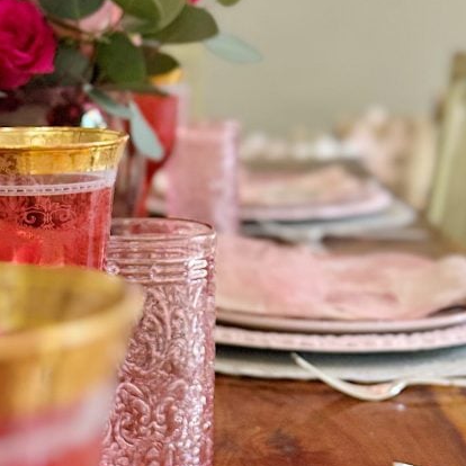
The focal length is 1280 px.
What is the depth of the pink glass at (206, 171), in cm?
137.2
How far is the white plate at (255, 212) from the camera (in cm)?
157.8
